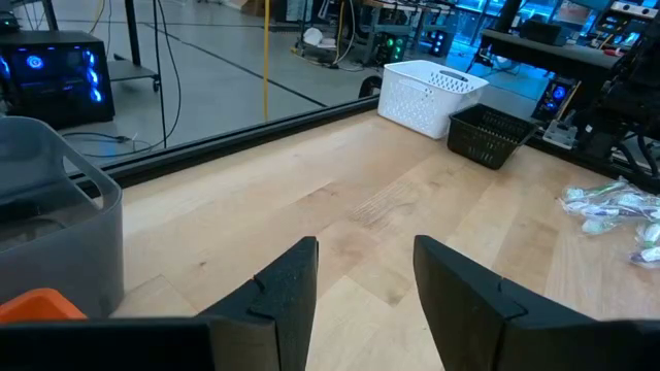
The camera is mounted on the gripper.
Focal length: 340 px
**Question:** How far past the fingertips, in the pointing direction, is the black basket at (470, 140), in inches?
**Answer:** 15.8 in from the fingertips.

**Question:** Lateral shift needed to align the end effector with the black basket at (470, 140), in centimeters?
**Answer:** Roughly 19.7 cm to the right for the black basket at (470, 140).

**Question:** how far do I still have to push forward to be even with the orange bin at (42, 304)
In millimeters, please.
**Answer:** 24 mm more.

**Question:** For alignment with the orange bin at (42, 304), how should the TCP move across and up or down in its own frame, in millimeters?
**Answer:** The sideways and vertical offset from the gripper's axis to the orange bin at (42, 304) is 139 mm to the left and 43 mm down.

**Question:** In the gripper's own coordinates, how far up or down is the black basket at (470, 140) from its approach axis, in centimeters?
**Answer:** In the gripper's own frame, the vertical correction needed to align with the black basket at (470, 140) is 4.8 cm down.

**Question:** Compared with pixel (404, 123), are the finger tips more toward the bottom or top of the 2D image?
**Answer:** The finger tips are closer to the bottom edge than pixel (404, 123).

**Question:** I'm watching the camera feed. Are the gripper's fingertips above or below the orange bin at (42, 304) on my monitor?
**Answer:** The gripper's fingertips appear above the orange bin at (42, 304) in the 2D image.

